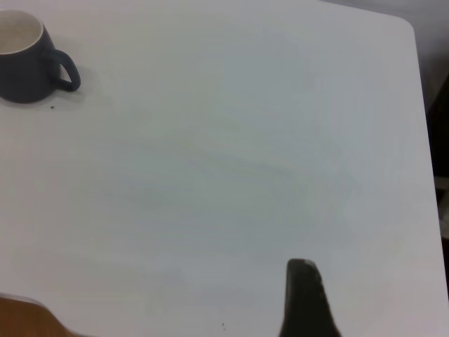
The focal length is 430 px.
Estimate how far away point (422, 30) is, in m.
0.785
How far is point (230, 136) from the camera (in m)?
0.575
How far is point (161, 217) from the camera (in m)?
0.505
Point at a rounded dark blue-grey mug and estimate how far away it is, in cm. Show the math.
Pixel: (27, 60)
Edges: (40, 21), (40, 100)
Size in the image = 100 - 21 = 79 px
Physical size ~ 9.9 cm
Distance from the camera = focal length * physical size / size in the image = 430 * 9.9 / 79 = 53.9 cm
